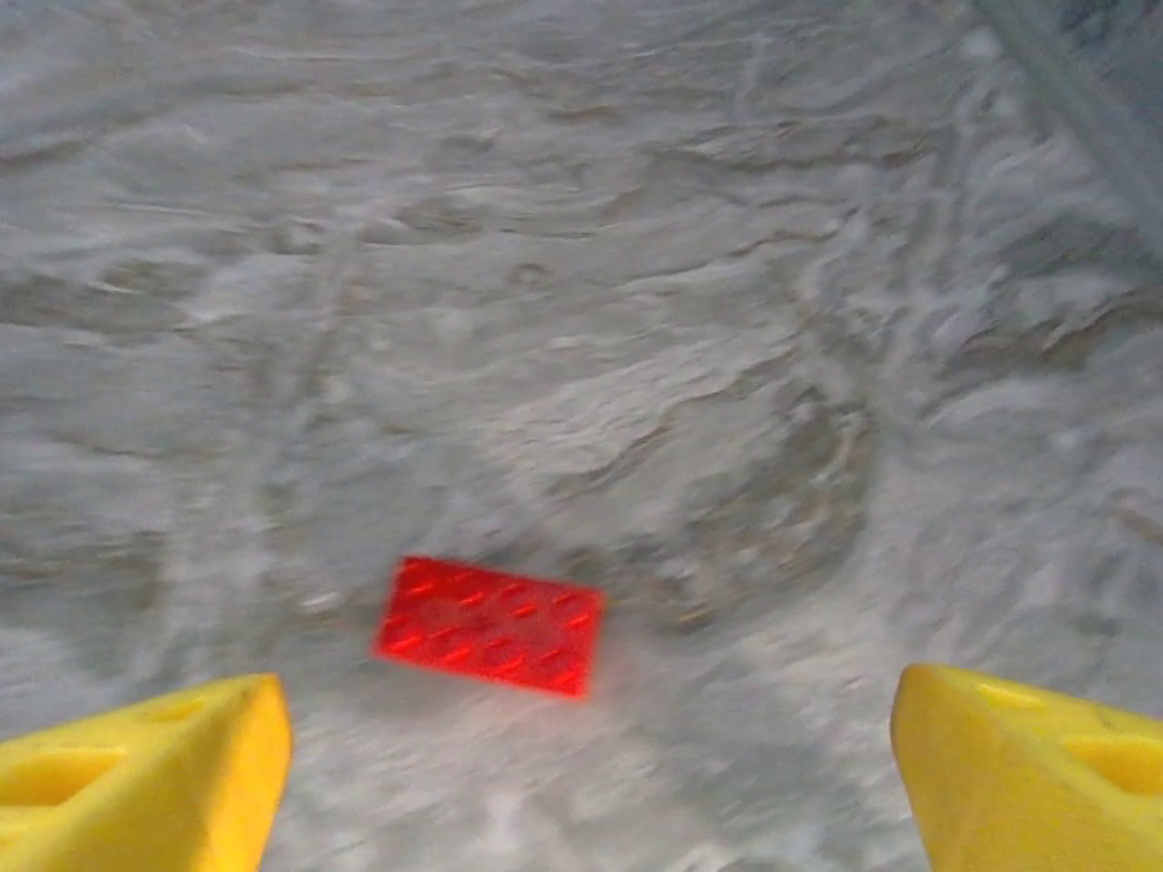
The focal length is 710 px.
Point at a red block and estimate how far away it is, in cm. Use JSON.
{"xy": [458, 618], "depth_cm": 21.0}
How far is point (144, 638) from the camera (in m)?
0.238
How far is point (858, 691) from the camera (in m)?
0.212
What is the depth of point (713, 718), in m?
0.212
